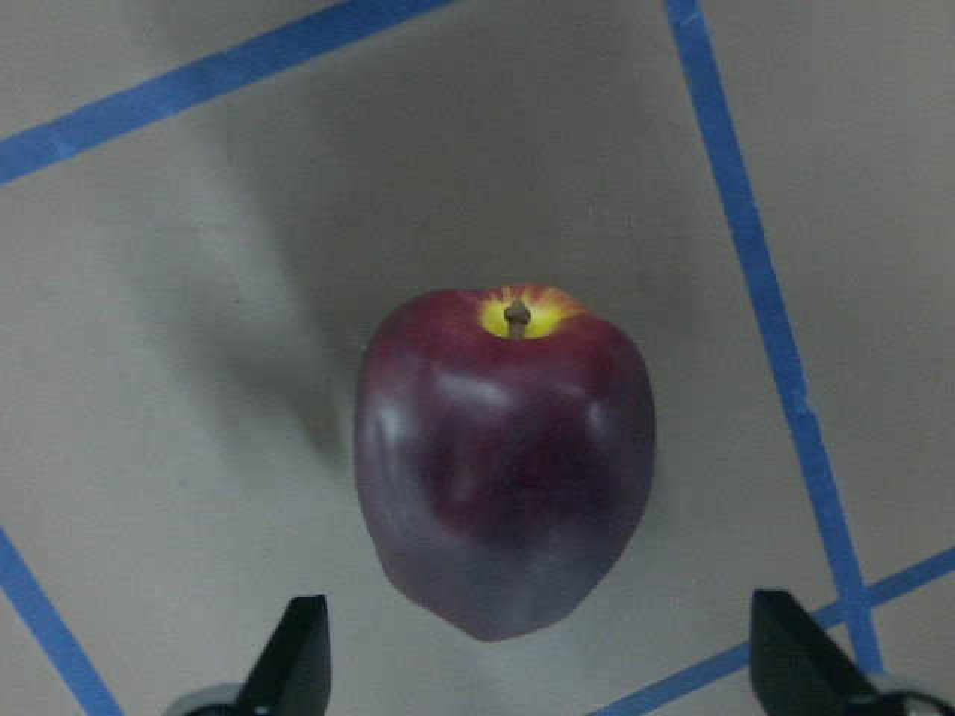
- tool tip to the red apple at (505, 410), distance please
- 49 mm
